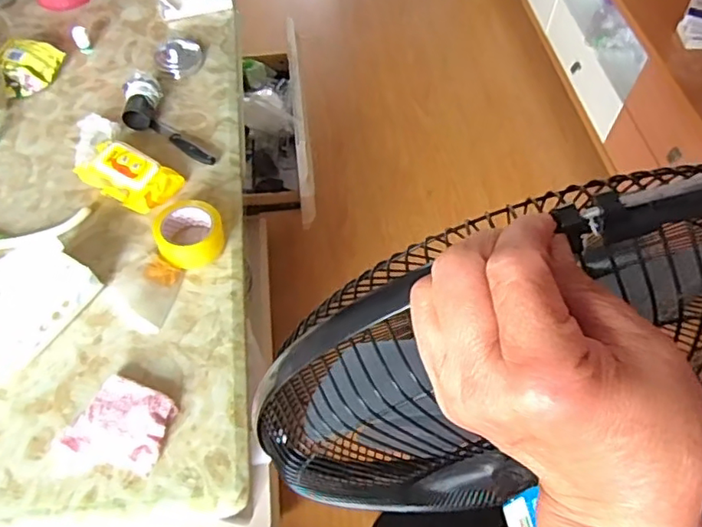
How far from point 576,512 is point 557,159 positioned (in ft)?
4.880

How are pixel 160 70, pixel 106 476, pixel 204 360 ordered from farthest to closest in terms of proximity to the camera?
pixel 160 70
pixel 204 360
pixel 106 476

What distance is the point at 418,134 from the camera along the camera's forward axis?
167.2 cm

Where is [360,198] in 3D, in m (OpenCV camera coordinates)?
(0.026, -0.176, 1.530)

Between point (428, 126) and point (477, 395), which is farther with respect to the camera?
point (428, 126)

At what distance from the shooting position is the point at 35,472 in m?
0.750

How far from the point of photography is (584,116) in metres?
1.596

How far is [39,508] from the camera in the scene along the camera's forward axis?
0.731m

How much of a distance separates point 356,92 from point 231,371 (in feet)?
3.861

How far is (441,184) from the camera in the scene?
1.560 meters

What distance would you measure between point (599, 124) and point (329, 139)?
2.405ft

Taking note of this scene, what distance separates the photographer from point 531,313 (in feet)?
0.594

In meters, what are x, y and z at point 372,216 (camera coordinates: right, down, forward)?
(0.057, -0.123, 1.485)

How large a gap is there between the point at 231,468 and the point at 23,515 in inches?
10.61

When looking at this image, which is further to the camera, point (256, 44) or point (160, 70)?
point (256, 44)

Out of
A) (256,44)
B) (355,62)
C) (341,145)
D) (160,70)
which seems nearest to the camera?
(160,70)

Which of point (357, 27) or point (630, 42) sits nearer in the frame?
point (630, 42)

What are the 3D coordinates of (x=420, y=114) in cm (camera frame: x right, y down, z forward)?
(20.8, -44.8, 171.0)

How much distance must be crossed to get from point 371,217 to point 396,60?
0.638 meters

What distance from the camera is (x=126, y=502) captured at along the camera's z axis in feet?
2.390

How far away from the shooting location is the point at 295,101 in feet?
4.389

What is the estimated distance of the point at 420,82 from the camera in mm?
1769

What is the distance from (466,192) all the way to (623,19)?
0.574m
